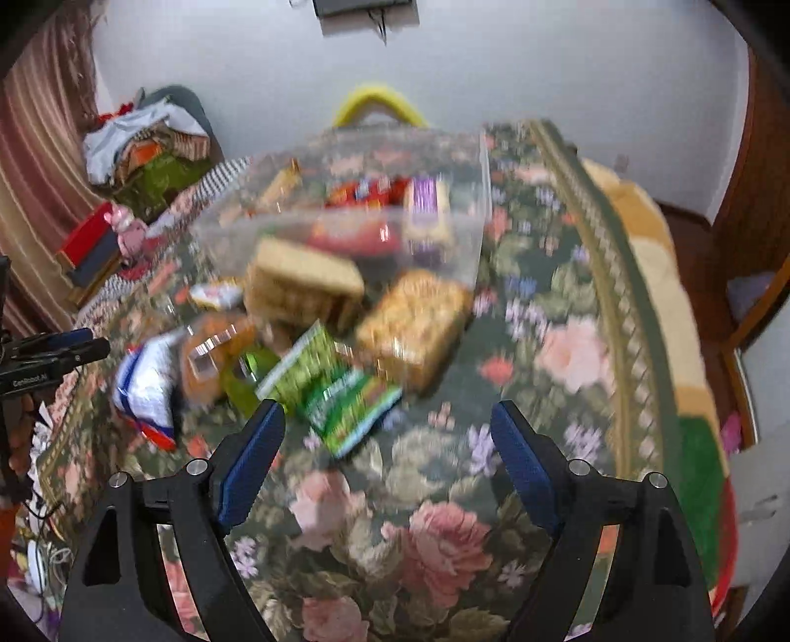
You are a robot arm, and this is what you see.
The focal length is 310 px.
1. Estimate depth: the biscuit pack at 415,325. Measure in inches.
From the lens, the biscuit pack at 415,325 is about 6.7 inches away.
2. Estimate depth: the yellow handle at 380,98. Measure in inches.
From the lens, the yellow handle at 380,98 is about 42.4 inches away.
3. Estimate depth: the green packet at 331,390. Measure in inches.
From the lens, the green packet at 331,390 is about 6.4 inches away.
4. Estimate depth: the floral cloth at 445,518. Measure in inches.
From the lens, the floral cloth at 445,518 is about 5.2 inches away.
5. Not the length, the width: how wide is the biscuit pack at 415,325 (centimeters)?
The biscuit pack at 415,325 measures 5.2 centimeters across.
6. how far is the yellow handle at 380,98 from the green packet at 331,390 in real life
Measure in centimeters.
A straight line from the green packet at 331,390 to the yellow handle at 380,98 would be 139.5 centimeters long.
